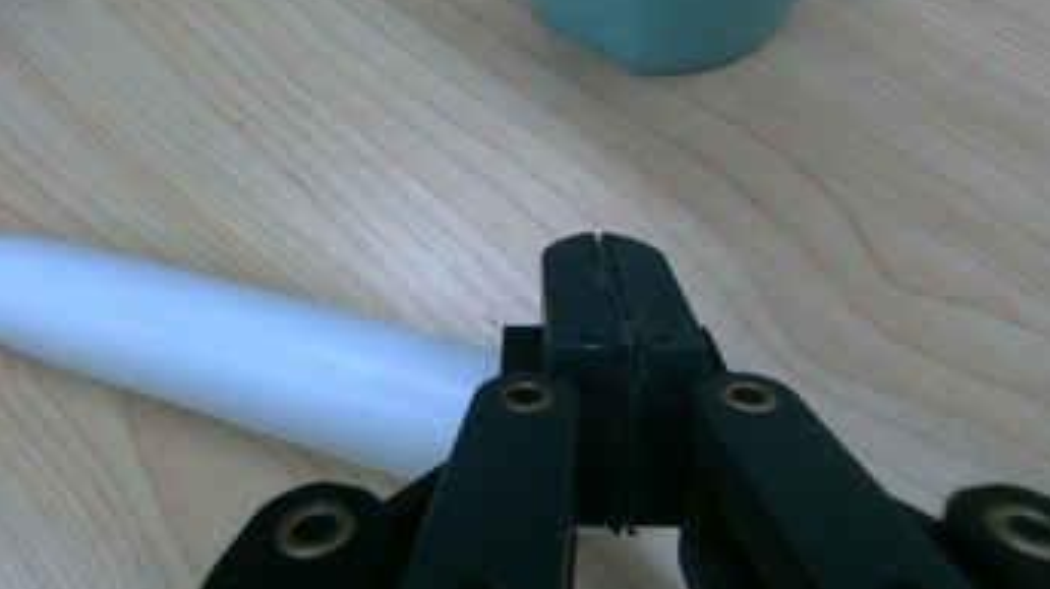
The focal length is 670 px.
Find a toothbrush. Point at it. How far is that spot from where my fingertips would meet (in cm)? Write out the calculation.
Where the fingertips would meet: pixel (594, 285), depth ≈ 11.2 cm
Toothbrush: pixel (334, 379), depth ≈ 9.9 cm
Forward = object depth − fingertip depth = 9.9 − 11.2 = -1.3 cm
Right of the fingertips ≈ -4.0 cm
Down from the fingertips ≈ 1.3 cm
Straight-line distance = √(forward² + right² + down²) = √((-1.3)² + (-4.0)² + 1.3²) = 4.4 cm
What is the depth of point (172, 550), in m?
0.121
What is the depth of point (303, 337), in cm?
11.9
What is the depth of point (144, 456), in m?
0.129
